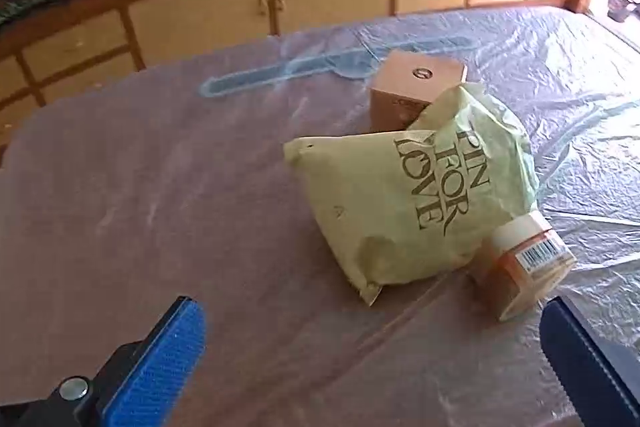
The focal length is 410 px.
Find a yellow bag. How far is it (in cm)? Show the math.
Position in the image: (415, 204)
Endpoints: (400, 130), (451, 270)
Size in the image = √((451 − 400)² + (270 − 130)²) = 149 px
True size ≈ 7.6 cm
Depth = focal length × true size ÷ size in the image = 410 × 7.6 ÷ 149 = 20.9 cm
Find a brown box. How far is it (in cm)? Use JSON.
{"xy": [418, 90], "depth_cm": 25.5}
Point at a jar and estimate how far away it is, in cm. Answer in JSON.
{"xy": [525, 264], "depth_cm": 18.2}
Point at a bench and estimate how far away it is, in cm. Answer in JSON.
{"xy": [308, 425], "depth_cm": 16.5}
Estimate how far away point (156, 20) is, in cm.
130.0
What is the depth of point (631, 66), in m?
0.396
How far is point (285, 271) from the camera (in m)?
0.217
